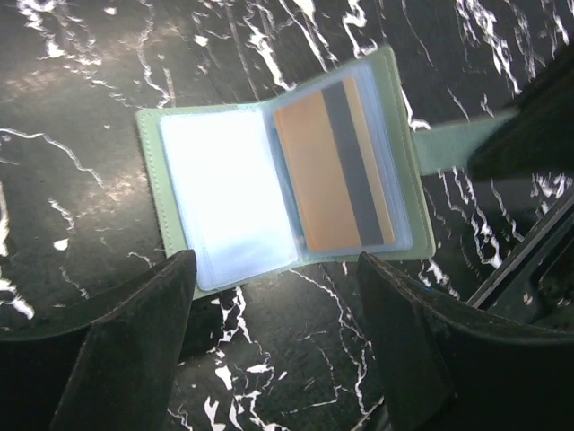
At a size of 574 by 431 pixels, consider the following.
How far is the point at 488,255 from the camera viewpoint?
28.8cm

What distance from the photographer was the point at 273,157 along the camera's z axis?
217 millimetres

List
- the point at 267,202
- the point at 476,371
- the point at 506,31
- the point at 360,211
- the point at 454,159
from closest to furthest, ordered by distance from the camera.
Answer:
the point at 476,371
the point at 454,159
the point at 360,211
the point at 267,202
the point at 506,31

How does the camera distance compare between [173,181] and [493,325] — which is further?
[173,181]

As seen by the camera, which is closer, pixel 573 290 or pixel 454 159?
pixel 454 159

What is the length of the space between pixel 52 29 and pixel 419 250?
0.708 feet

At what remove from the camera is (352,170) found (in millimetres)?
187

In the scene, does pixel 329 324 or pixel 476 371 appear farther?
pixel 329 324

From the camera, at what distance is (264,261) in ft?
0.68

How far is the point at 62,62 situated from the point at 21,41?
0.02m

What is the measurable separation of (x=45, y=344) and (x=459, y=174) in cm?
29.6

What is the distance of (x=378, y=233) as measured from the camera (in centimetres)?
18.3

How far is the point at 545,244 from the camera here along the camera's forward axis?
320 millimetres

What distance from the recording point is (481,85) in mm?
299

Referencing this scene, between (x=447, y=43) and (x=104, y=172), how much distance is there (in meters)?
0.28

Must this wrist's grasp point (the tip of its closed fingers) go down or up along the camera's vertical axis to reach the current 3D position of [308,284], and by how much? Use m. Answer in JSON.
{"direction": "down", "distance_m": 0.023}

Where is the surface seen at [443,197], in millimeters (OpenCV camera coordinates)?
(127, -16, 273)

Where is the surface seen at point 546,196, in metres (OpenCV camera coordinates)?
(0.250, -0.021, 0.325)

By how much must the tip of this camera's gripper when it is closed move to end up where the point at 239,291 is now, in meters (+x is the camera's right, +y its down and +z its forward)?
(-0.022, 0.024, 0.055)

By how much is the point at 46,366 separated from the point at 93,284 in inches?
5.32

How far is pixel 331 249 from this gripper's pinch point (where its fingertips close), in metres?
0.06

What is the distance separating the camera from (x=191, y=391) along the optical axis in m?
0.19

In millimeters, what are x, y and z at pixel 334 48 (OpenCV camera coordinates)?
(38, -117, 242)

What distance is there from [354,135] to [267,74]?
7.7cm

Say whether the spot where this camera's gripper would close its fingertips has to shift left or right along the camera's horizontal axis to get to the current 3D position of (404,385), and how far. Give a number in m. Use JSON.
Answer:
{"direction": "right", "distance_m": 0.035}

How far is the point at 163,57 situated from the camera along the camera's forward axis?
0.20 meters

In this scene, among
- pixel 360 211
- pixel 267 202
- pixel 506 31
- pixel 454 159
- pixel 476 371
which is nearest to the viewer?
pixel 476 371
